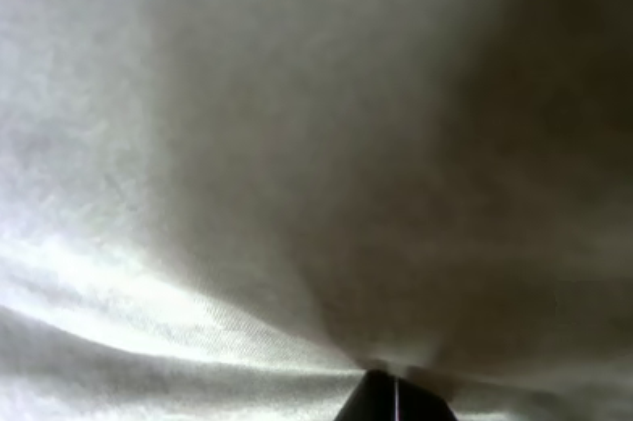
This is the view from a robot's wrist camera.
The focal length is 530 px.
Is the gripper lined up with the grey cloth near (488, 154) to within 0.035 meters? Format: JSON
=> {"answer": false}
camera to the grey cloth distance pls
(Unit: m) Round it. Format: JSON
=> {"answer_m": 0.08}
